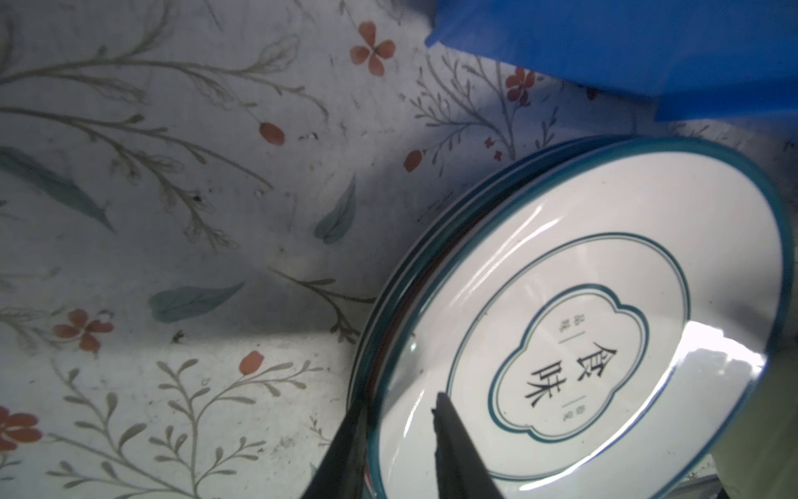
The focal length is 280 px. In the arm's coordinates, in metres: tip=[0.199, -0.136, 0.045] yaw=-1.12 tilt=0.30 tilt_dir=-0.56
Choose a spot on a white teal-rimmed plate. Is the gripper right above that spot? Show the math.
White teal-rimmed plate: pixel (591, 326)
Spot straight below the gripper: (395, 407)
Gap right in the picture: about 0.098 m
Gap up in the picture: about 0.006 m
Picture right, in the arm's axes = (cos(yaw), sin(yaw)) = (cos(-1.12), sin(-1.12)) = (0.436, -0.900)
Picture up, in the arm's axes = (-sin(yaw), cos(yaw)) = (0.900, 0.436)
Move = gap right * picture right + gap up * picture up = 0.098 * (0.436, -0.900) + 0.006 * (0.900, 0.436) = (0.048, -0.086) m
Goal = tip + move = (0.199, -0.136) + (0.048, -0.086) = (0.247, -0.222) m
Length of the move = sqrt(0.048^2 + (-0.086)^2) = 0.098 m
Lined up (within 0.02 m)? 0.098 >= 0.02, so no
